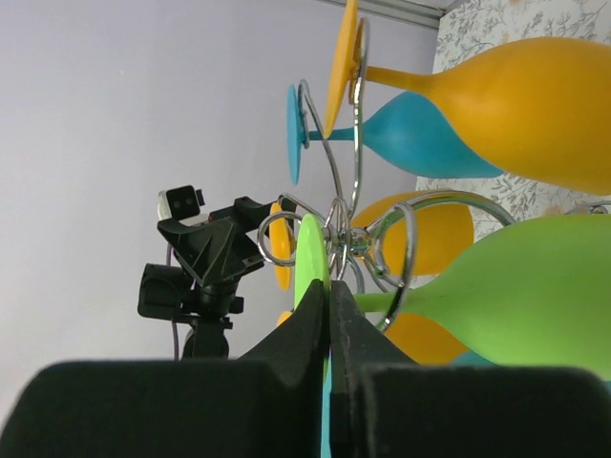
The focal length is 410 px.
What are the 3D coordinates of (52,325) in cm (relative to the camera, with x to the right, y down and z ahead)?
(-47.3, 18.2, 79.9)

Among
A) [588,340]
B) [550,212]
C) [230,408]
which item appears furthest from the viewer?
[550,212]

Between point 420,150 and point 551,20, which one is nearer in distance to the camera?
point 420,150

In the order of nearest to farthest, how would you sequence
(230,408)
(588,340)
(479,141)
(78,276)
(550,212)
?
(230,408) < (588,340) < (479,141) < (550,212) < (78,276)

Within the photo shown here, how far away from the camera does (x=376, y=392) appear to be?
1.28 inches

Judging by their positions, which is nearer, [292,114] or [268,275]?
[292,114]

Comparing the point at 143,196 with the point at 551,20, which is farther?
the point at 143,196

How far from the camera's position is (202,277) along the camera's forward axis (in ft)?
1.50

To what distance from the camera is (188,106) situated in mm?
790

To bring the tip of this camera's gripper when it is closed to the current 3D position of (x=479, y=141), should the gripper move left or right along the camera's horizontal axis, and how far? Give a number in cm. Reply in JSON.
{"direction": "right", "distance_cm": 8.5}

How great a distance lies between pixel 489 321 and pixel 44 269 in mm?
839

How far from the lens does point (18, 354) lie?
79.4 centimetres

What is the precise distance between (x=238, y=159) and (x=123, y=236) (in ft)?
0.85

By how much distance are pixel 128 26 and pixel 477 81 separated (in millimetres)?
735

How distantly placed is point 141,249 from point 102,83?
0.31 m

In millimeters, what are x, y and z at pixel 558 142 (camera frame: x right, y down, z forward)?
(126, -43, 196)

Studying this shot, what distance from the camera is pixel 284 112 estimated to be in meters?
0.82

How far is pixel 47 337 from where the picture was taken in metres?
0.80

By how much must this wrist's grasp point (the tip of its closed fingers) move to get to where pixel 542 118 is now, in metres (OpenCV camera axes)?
(0.107, -0.074, 0.045)

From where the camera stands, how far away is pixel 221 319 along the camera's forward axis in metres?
0.56

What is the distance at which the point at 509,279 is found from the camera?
146mm

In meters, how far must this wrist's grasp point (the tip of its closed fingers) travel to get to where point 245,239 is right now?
0.39

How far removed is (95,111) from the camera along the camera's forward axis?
0.76 m

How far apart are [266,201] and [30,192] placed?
41.9 cm

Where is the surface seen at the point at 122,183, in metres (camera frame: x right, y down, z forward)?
(-0.338, -0.084, 0.787)

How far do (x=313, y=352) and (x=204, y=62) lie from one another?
0.80 m

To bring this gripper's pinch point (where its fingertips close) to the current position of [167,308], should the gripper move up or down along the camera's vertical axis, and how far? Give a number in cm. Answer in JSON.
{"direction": "down", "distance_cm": 8.2}
